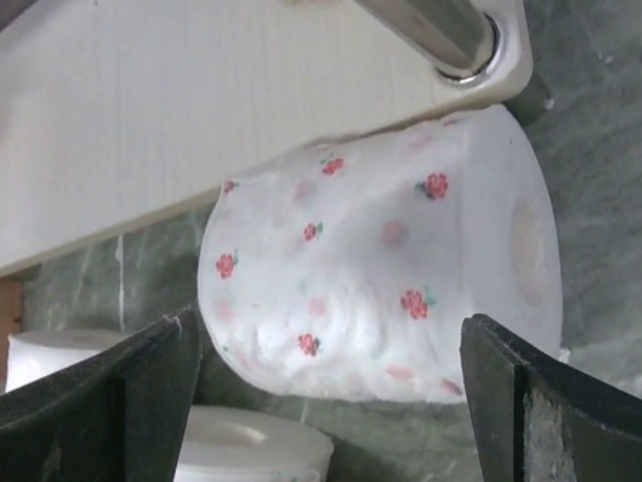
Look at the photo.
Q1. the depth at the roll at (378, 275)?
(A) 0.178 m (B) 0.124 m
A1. A

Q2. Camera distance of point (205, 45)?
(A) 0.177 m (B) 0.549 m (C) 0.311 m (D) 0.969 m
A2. C

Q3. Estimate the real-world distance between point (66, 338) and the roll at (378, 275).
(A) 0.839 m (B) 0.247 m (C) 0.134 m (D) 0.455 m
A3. B

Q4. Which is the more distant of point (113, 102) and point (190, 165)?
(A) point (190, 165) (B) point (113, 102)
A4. B

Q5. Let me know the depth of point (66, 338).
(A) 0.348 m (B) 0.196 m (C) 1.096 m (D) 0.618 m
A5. A

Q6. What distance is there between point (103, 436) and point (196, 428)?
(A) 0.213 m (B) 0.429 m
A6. A

